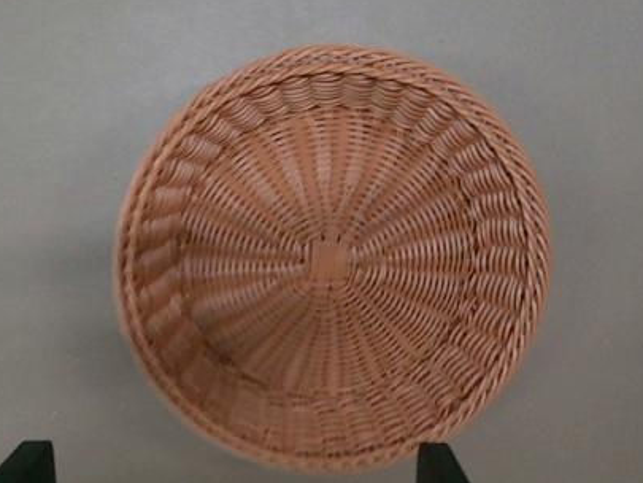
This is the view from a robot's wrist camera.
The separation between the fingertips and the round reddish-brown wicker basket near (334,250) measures 0.299 metres.
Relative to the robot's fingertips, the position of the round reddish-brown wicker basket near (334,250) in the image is higher.
